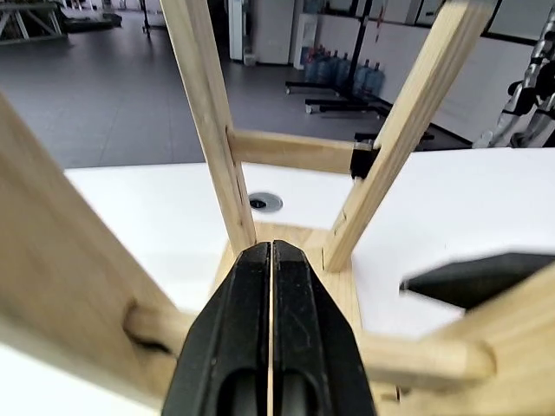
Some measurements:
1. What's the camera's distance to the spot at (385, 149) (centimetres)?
19.6 centimetres
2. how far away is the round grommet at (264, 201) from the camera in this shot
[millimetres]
398 millimetres
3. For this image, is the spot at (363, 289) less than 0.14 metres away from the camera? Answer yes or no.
no
